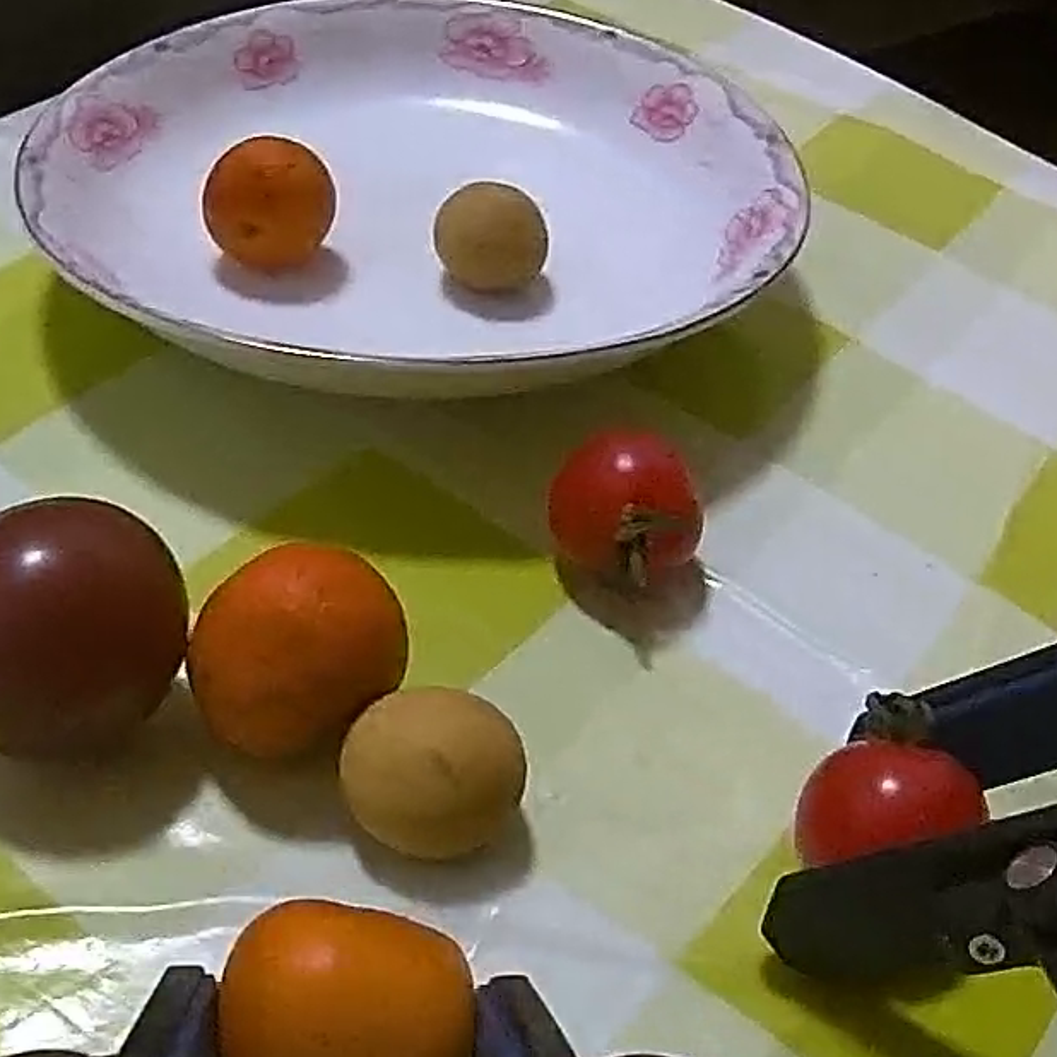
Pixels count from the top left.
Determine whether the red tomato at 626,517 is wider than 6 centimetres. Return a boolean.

false

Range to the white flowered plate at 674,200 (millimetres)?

around 289 millimetres

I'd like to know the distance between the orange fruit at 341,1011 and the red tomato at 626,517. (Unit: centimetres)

around 10.7 centimetres

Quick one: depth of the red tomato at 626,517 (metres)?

around 0.210 metres

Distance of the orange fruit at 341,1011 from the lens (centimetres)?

around 14.2 centimetres

